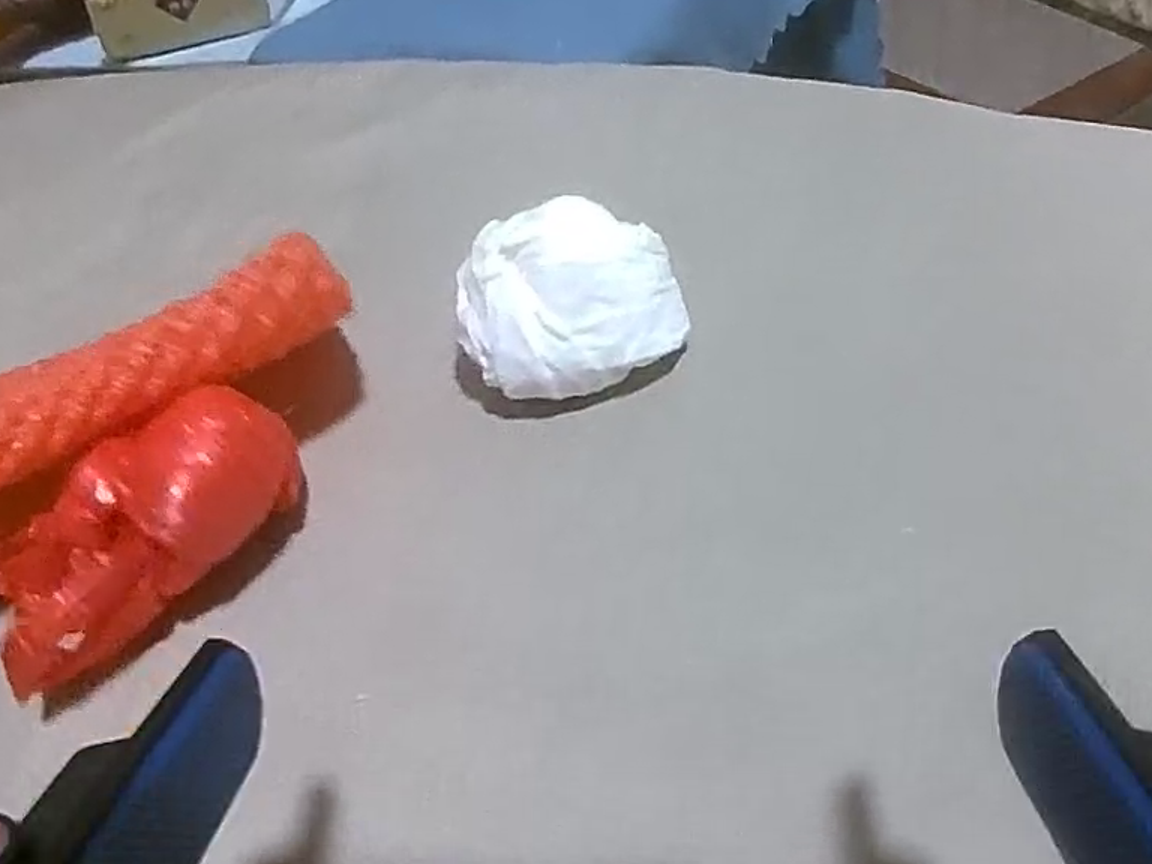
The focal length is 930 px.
**Question:** Nudging the tissue box at (188,2) so it sits nearer the image's vertical centre line means moving it which way, right or left?
**Answer:** right

**Question:** Suppose the red bag at (150,534) gets flicked horizontally so it leaves the picture as soon as possible. Does it go right or left?
**Answer:** left

**Question:** Starting from the centre of the picture, which direction leads toward the tissue box at (188,2), right or left?
**Answer:** left

